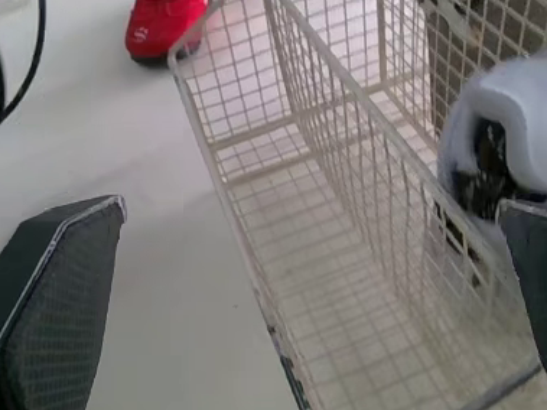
Point (x=114, y=39) is further than point (x=293, y=146) by how much? 14.7 centimetres
what depth is point (x=478, y=195) at 16.6 centimetres
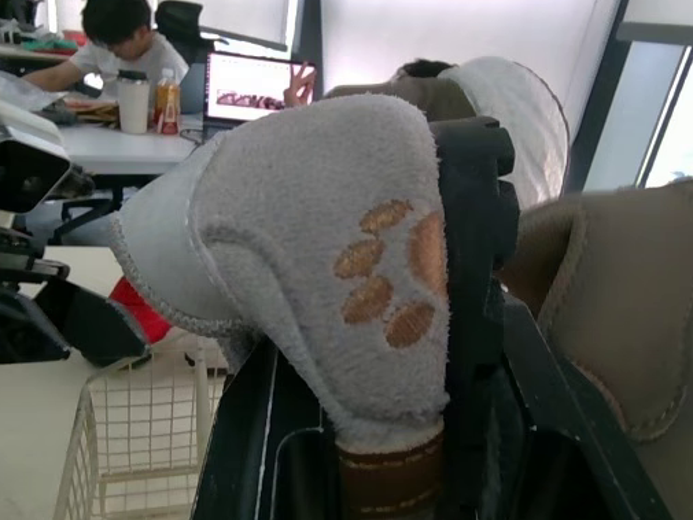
Point (x=92, y=415) is further than point (x=292, y=387) by how much? 25.7 centimetres
what depth is point (x=546, y=152) at 25.0 centimetres
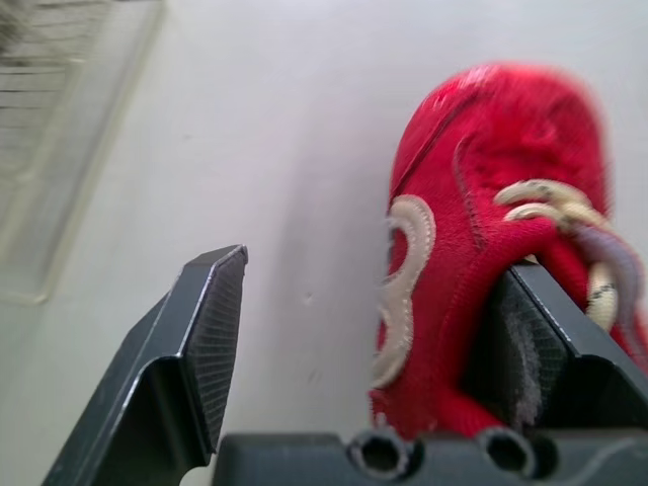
what depth is point (x=573, y=208) at 8.6 centimetres
